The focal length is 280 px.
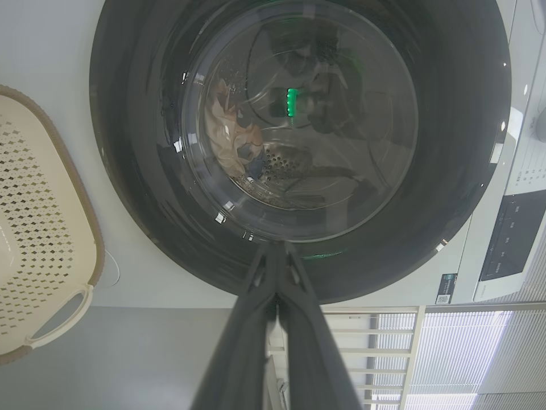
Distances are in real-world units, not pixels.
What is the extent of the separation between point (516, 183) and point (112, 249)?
0.625 m

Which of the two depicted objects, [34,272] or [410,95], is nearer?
[410,95]

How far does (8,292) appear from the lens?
40.8cm

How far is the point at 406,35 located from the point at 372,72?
0.162ft

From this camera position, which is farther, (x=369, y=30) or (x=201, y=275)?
(x=201, y=275)

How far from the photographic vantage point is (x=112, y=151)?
13.94 inches

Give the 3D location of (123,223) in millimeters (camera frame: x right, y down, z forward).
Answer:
(-239, 30, 454)

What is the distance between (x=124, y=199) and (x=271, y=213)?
0.202m

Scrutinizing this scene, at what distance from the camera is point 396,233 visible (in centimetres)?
36.8

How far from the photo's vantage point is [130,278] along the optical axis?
1.655ft

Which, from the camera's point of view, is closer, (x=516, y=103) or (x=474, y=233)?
(x=516, y=103)

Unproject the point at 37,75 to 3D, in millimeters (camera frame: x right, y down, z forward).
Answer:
(-308, -170, 370)

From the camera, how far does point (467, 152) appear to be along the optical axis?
1.017 feet

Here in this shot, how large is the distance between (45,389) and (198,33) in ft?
2.105

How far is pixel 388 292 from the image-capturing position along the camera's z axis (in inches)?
17.59

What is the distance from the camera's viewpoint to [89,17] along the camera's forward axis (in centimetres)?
33.4

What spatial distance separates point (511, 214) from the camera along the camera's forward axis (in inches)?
14.69

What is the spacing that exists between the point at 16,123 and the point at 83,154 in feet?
0.280

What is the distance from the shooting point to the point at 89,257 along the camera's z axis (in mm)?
447

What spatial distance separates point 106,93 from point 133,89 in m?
0.032

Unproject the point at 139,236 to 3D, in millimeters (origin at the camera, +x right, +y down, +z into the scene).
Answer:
(-218, 52, 460)
